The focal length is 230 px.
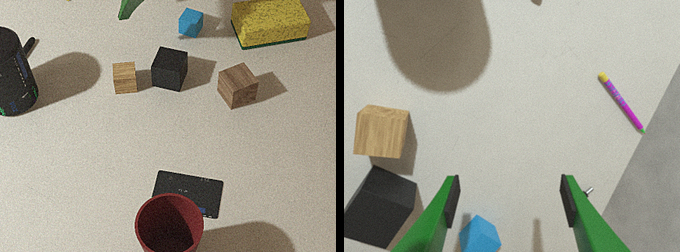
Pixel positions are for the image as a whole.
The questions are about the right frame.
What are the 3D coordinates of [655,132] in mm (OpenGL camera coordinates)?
(334, -15, -544)

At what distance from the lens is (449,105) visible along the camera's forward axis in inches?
8.57

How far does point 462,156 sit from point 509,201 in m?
0.08

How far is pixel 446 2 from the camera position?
193 mm

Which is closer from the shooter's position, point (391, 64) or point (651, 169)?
point (391, 64)

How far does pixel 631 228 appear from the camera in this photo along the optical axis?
0.53m

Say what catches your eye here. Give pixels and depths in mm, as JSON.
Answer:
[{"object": "cube", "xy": [380, 131], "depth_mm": 176}, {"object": "pen", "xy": [621, 101], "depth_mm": 270}, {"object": "block", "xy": [379, 207], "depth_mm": 182}]

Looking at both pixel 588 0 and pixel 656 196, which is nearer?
pixel 588 0

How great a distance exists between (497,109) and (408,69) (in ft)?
0.29

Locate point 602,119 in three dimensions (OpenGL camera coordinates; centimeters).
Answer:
(10.8, 0.7, -27.8)

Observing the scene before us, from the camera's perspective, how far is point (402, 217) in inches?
7.48

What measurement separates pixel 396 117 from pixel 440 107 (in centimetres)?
4.3

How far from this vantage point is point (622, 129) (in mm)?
292

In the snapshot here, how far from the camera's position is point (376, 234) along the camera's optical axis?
0.19 meters

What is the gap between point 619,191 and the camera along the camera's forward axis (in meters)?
0.58

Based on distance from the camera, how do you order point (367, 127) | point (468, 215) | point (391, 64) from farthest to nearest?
1. point (468, 215)
2. point (391, 64)
3. point (367, 127)

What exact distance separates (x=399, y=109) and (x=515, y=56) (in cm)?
11.6

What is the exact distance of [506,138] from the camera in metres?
0.25
